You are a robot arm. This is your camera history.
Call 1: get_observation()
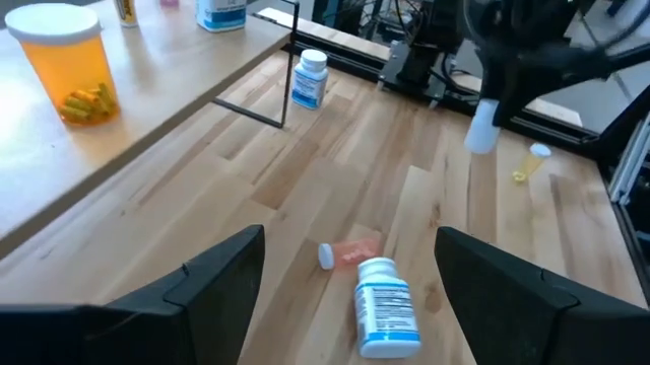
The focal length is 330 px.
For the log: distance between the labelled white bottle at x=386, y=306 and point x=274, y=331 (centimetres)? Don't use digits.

Ten centimetres

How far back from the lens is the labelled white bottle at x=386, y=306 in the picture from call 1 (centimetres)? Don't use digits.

Twenty-nine centimetres

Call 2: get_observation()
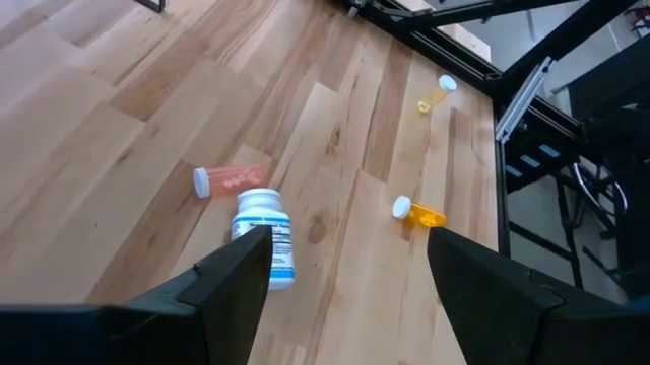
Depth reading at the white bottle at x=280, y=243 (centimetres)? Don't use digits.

Twenty-eight centimetres

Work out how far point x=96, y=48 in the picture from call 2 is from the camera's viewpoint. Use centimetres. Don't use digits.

Thirty-three centimetres

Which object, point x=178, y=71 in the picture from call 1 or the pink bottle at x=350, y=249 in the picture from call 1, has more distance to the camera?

The pink bottle at x=350, y=249 in the picture from call 1

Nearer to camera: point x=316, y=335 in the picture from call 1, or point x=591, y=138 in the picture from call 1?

Point x=316, y=335 in the picture from call 1

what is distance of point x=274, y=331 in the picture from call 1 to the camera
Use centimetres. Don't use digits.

Thirty centimetres

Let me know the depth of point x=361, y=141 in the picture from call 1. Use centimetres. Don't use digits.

Fifty-one centimetres

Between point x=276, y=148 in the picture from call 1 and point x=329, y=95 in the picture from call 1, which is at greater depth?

Point x=329, y=95 in the picture from call 1

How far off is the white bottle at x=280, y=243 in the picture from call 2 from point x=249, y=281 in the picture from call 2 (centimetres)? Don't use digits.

Twenty centimetres

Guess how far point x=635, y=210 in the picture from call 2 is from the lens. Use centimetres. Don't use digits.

Two hundred fourteen centimetres

